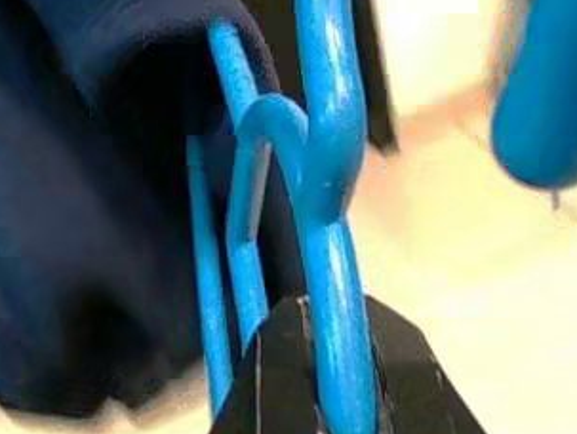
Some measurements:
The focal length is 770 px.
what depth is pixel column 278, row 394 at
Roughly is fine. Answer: 74 mm from the camera.
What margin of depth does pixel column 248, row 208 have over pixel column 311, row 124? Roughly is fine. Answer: Estimated 47 mm.
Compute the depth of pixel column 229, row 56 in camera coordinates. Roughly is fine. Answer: It's about 129 mm away.
